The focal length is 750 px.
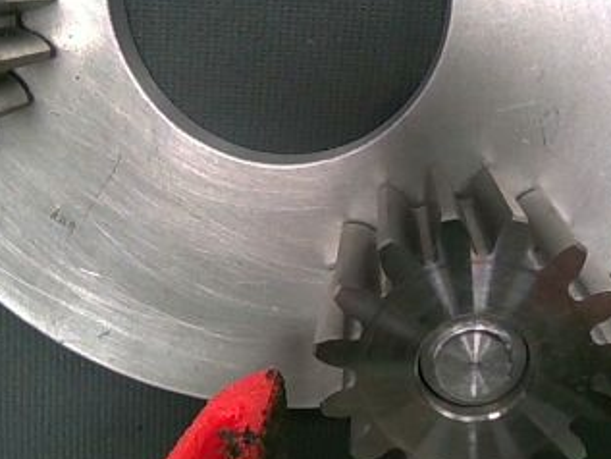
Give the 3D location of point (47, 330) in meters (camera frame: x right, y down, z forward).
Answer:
(-0.045, 0.018, 0.137)

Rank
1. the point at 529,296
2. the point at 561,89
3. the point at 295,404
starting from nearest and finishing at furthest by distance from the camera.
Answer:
1. the point at 529,296
2. the point at 561,89
3. the point at 295,404

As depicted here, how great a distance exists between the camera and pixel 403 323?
0.093 m

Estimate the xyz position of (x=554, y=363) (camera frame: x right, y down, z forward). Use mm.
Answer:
(32, 17, 92)

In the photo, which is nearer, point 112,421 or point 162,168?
point 162,168

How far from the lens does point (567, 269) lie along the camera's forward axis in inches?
3.50

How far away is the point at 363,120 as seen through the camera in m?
0.124

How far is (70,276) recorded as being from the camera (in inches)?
5.21

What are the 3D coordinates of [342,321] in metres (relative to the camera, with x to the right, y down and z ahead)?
(0.005, 0.012, 0.096)

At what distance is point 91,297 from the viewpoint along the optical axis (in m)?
0.133

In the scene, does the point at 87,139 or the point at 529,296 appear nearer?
the point at 529,296

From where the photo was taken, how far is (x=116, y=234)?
0.129 metres

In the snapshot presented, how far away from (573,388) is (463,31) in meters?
0.055

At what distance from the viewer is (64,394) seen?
0.145 meters

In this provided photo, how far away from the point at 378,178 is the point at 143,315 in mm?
48

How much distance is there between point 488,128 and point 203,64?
0.047 m

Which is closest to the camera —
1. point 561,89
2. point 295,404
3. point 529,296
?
point 529,296

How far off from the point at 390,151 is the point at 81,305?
60 millimetres

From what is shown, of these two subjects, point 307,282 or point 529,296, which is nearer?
point 529,296

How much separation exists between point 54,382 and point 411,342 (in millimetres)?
79

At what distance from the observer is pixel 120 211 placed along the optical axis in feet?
0.417

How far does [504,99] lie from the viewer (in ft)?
0.375
